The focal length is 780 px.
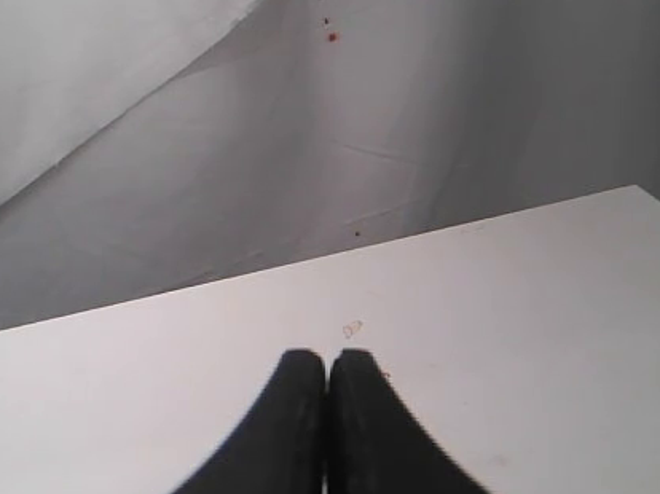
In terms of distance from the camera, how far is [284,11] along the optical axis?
893mm

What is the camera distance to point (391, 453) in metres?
0.085

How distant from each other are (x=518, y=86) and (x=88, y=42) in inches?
20.15

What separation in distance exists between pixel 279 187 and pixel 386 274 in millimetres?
366

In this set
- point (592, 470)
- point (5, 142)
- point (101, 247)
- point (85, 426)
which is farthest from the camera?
point (101, 247)

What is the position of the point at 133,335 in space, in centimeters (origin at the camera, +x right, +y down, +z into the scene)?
(-15.6, 7.0, 62.2)

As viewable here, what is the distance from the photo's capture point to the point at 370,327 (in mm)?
569

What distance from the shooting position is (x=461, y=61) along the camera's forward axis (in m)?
0.949

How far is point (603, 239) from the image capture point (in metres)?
0.628

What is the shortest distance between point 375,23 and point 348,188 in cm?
20.5

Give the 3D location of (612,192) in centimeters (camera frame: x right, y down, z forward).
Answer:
(25.1, -4.9, 70.3)

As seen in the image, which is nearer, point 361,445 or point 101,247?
point 361,445

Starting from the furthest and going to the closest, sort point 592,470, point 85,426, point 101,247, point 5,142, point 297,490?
point 101,247 → point 5,142 → point 85,426 → point 592,470 → point 297,490

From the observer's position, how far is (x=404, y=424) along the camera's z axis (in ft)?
0.305

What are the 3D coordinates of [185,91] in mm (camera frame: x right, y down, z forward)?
(-167, -180, 904)

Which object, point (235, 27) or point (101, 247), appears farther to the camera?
point (101, 247)

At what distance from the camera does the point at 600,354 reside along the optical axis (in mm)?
496

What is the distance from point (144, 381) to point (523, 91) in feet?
2.061

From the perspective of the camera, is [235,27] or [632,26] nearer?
[235,27]

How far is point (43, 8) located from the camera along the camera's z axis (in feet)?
2.719

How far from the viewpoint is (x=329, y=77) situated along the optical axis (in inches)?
36.66

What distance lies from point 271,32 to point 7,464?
0.571m

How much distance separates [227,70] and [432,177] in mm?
293
